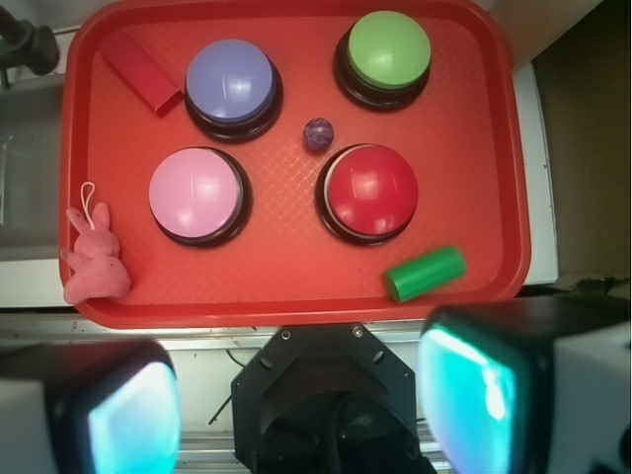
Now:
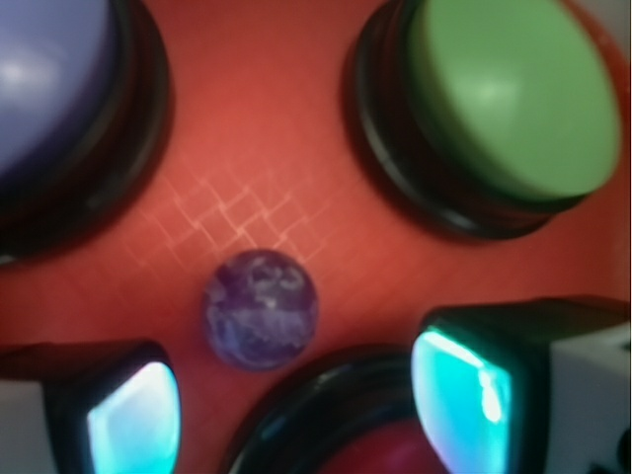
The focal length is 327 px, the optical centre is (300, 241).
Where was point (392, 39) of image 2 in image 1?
[343, 50]
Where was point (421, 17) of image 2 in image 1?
[348, 43]
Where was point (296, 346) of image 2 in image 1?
[327, 134]
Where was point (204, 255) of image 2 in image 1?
[301, 125]
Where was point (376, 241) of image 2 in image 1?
[353, 114]
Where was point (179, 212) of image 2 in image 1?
[292, 115]
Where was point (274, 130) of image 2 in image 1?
[314, 86]
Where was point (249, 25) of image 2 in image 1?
[301, 55]
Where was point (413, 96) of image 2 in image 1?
[350, 66]
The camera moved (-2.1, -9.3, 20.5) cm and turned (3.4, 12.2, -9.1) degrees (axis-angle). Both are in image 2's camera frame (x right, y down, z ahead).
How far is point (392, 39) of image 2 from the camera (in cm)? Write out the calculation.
In image 1: (343, 50)
Lens distortion: too large to triangulate
Estimated depth ≈ 7.9 cm
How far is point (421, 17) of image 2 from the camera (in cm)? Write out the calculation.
In image 1: (348, 43)
Lens distortion: too large to triangulate
Estimated depth ≈ 7.3 cm
